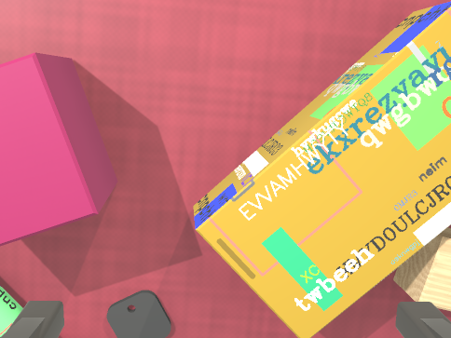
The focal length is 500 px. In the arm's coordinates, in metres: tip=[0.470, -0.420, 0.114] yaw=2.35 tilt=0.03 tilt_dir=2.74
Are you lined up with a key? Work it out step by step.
Key: pixel (142, 325)
Going straight down, the gripper lands at: (217, 252)
Offset right in the picture ~ -0.034 m
Offset up in the picture ~ -0.050 m
Picture right, in the arm's axes = (cos(yaw), sin(yaw)) = (cos(2.35), sin(2.35)) = (-0.703, 0.711)
Picture up, in the arm's axes = (-sin(yaw), cos(yaw)) = (-0.711, -0.703)
Move = offset right * picture right + offset up * picture up = -0.034 * (-0.703, 0.711) + (-0.050) * (-0.711, -0.703) = (0.059, 0.011) m
Goal = tip + move = (0.470, -0.420) + (0.059, 0.011) = (0.529, -0.409) m
Distance to move = sqrt(0.059**2 + 0.011**2) = 0.060 m
Lined up (within 0.02 m)? 0.060 >= 0.02, so no
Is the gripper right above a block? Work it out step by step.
Block: pixel (4, 155)
Going straight down, the gripper lands at: (217, 252)
Offset right in the picture ~ -0.075 m
Offset up in the picture ~ 0.043 m
Picture right, in the arm's axes = (cos(yaw), sin(yaw)) = (cos(2.35), sin(2.35)) = (-0.703, 0.711)
Picture up, in the arm's axes = (-sin(yaw), cos(yaw)) = (-0.711, -0.703)
Move = offset right * picture right + offset up * picture up = -0.075 * (-0.703, 0.711) + 0.043 * (-0.711, -0.703) = (0.022, -0.084) m
Goal = tip + move = (0.470, -0.420) + (0.022, -0.084) = (0.492, -0.504) m
Distance to move = sqrt(0.022**2 + (-0.084)**2) = 0.087 m
Lined up (within 0.02 m)? 0.087 >= 0.02, so no
